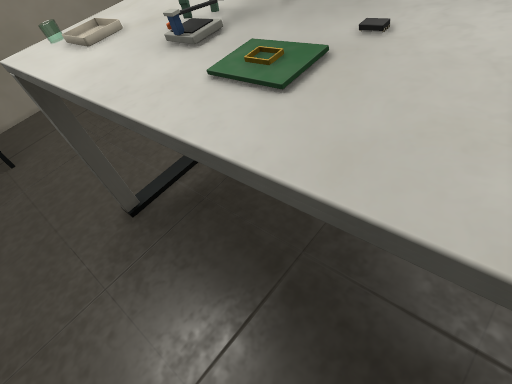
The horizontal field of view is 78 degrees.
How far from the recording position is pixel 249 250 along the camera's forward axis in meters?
1.303

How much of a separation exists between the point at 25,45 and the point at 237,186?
2.551 meters

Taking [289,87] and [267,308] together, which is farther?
[267,308]

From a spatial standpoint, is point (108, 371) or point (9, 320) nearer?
point (108, 371)

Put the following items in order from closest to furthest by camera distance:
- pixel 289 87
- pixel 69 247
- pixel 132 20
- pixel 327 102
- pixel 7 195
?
pixel 327 102 < pixel 289 87 < pixel 132 20 < pixel 69 247 < pixel 7 195

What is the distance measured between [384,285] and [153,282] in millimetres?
895

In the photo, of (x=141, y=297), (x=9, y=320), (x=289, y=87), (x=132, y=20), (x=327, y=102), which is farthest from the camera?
(x=9, y=320)

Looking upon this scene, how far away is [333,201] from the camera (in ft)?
1.031

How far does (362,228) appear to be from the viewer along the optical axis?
0.304 metres

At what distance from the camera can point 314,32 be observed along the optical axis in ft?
2.002

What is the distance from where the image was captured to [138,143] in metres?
2.118

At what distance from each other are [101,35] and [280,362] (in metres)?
1.142

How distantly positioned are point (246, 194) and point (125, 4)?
0.933m

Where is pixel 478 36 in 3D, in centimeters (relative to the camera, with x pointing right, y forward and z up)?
(32.2, 45.7, 22.5)

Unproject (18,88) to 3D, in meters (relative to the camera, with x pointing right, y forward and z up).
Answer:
(-2.112, 2.810, 0.920)

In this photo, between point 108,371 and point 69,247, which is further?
point 69,247

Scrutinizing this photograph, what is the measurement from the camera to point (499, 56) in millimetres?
411

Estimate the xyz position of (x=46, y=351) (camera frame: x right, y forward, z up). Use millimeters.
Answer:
(-804, 1212, -612)

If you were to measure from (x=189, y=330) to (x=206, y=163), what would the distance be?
0.875 m

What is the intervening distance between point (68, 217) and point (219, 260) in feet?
3.295

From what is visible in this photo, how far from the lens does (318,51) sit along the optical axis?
1.700 ft

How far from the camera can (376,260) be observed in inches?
44.81

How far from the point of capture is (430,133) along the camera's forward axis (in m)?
0.346
